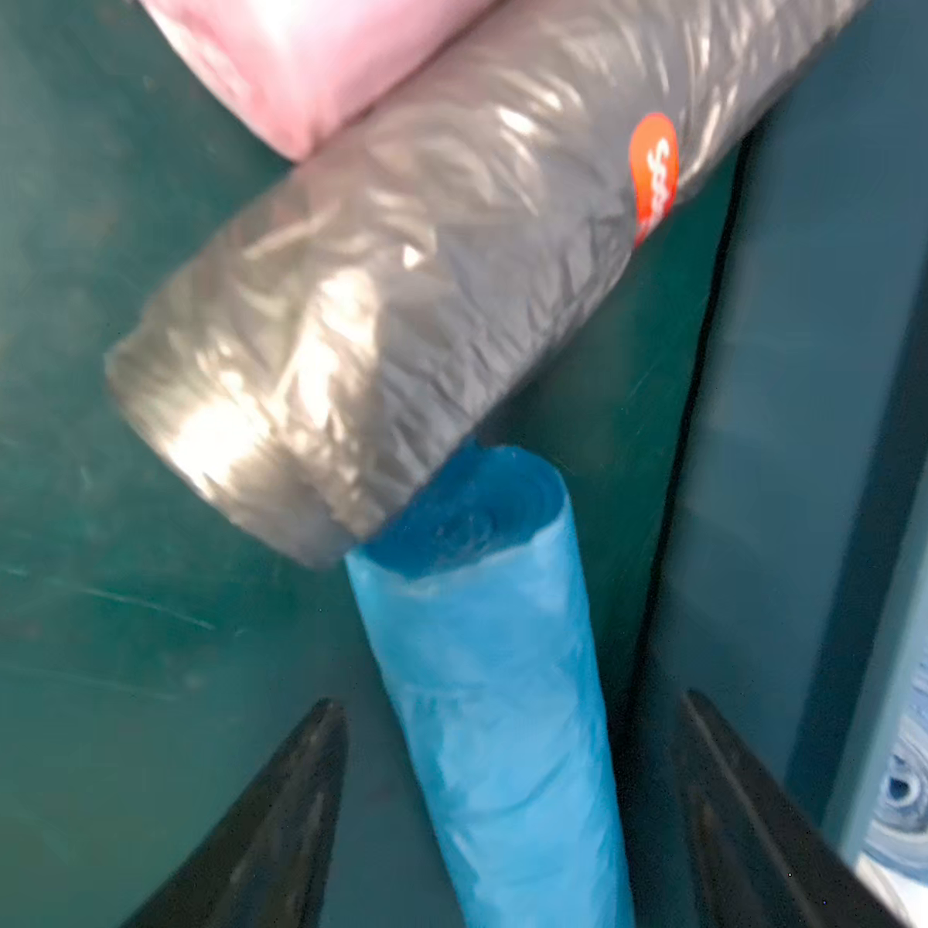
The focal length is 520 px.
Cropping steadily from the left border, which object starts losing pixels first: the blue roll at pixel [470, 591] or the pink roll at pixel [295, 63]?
the pink roll
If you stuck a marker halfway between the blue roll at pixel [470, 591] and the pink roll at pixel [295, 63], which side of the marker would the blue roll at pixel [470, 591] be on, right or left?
right
